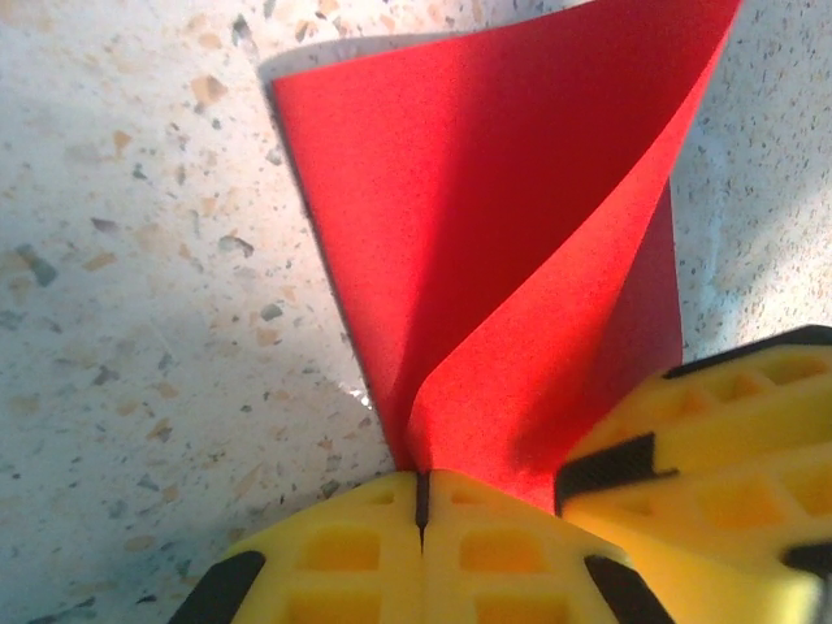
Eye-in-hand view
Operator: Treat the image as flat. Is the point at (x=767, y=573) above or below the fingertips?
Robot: Below.
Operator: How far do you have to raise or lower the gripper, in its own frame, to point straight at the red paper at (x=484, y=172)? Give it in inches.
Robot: 2.1 in up.
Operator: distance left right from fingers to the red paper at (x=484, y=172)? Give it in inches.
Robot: 0.4 in to the right.
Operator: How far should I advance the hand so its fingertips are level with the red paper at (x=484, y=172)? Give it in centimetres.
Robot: 2.4 cm.
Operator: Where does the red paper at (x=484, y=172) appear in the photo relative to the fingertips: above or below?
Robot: Above.
